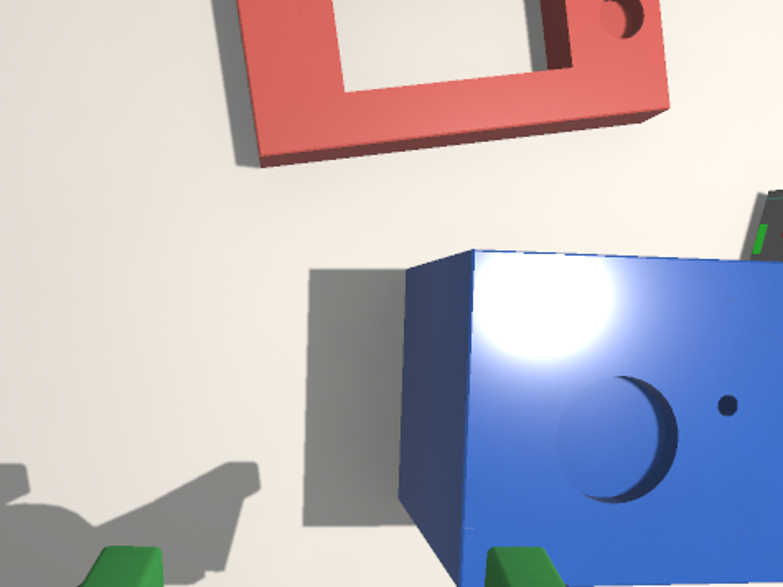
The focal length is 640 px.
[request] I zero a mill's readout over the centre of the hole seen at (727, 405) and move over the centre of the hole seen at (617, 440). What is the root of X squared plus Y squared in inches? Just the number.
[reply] 1
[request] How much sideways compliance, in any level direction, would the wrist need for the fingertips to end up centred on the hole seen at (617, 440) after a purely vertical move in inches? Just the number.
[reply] 3
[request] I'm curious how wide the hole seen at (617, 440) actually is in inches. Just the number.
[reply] 1
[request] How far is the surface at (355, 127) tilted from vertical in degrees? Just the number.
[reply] 90
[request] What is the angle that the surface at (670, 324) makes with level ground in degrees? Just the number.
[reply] 0
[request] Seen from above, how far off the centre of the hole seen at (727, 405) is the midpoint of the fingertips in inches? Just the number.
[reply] 4
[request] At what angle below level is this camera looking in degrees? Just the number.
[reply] 79
